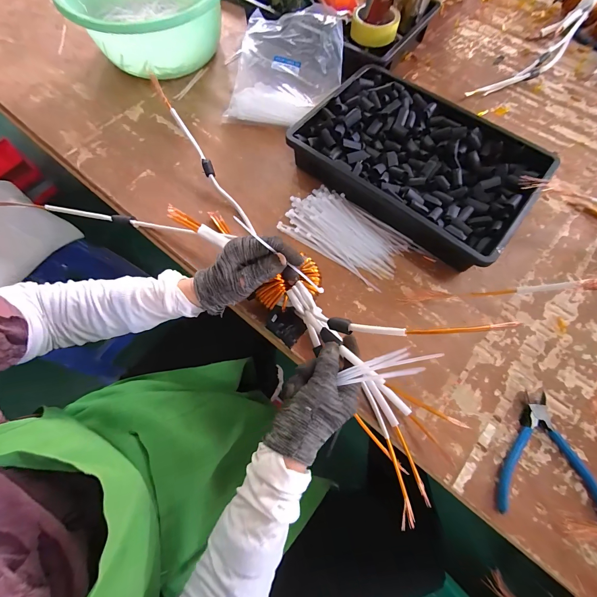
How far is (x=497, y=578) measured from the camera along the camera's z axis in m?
0.403

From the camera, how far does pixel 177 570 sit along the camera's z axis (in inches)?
13.55

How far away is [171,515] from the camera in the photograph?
34.4 centimetres

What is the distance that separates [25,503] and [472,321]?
509 mm

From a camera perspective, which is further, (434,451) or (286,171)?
(286,171)

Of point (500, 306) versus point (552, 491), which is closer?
point (552, 491)

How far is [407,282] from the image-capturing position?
0.436m

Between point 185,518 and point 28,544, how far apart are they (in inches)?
7.61

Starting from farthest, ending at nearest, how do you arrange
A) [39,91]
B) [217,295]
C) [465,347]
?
[39,91] > [465,347] > [217,295]

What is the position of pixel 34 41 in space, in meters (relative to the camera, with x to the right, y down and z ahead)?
(-0.599, -0.583, 0.647)

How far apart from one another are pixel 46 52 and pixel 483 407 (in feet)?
3.551

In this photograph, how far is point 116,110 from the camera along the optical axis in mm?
562

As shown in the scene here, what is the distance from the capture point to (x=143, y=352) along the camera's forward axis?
987 millimetres

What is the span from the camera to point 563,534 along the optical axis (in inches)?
12.70

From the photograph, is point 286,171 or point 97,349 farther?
point 97,349

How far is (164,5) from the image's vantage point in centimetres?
61.4

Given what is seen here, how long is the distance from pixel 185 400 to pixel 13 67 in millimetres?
782

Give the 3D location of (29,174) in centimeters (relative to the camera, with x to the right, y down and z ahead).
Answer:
(-123.3, -56.9, 130.5)

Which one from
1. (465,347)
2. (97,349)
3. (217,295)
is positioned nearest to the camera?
(217,295)

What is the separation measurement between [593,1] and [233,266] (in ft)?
3.251

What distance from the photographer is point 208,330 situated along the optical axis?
1.034m

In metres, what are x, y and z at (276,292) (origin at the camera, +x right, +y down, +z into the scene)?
(-0.030, -0.008, 0.384)

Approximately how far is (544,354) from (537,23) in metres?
0.807
